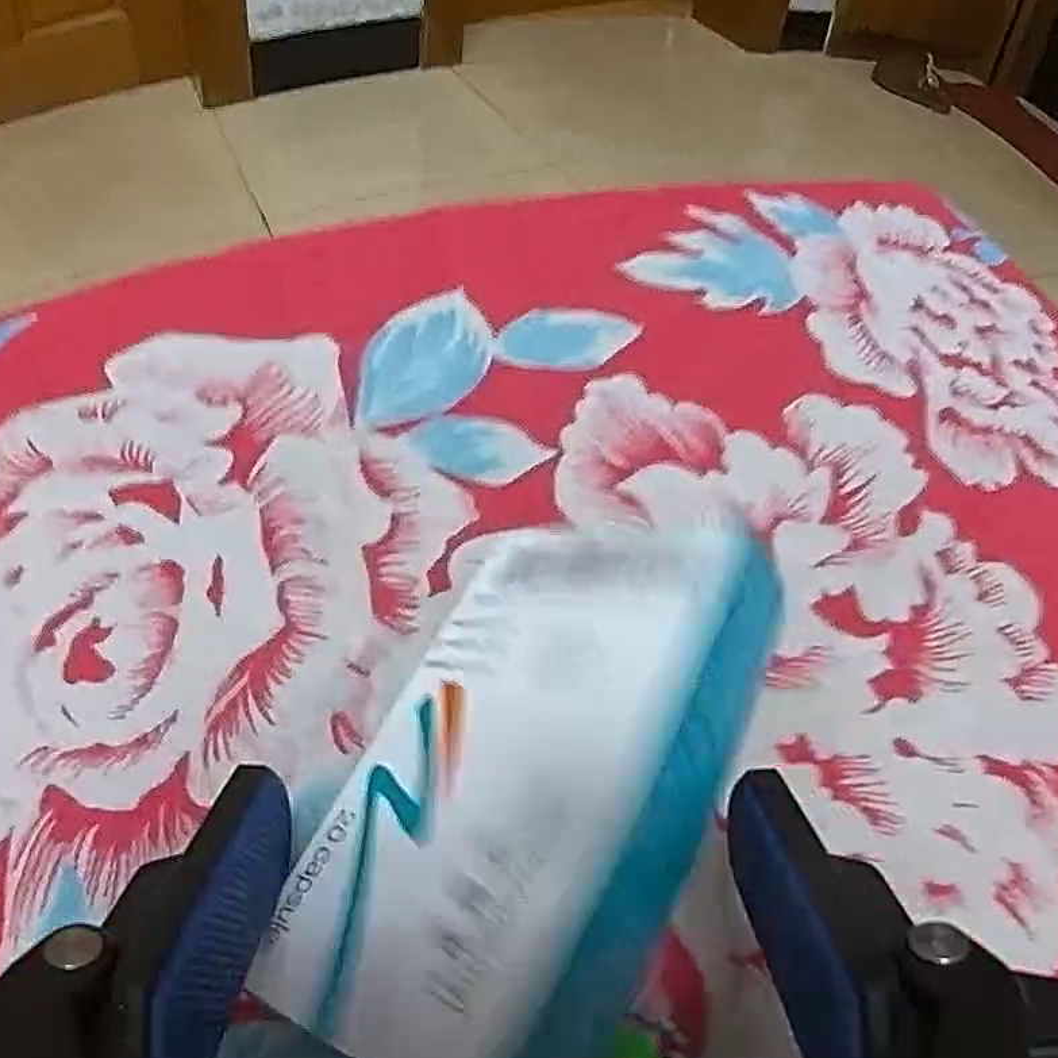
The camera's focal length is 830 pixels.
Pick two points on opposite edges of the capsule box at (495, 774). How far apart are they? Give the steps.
Real size ≈ 4.9 cm
Edge pixels: (382, 723), (694, 863)
Size in the image = sqrt((694 - 382)^2 + (863 - 723)^2) = 342 px
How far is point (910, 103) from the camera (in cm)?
174.8
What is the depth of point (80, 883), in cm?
12.0
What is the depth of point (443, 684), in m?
0.121
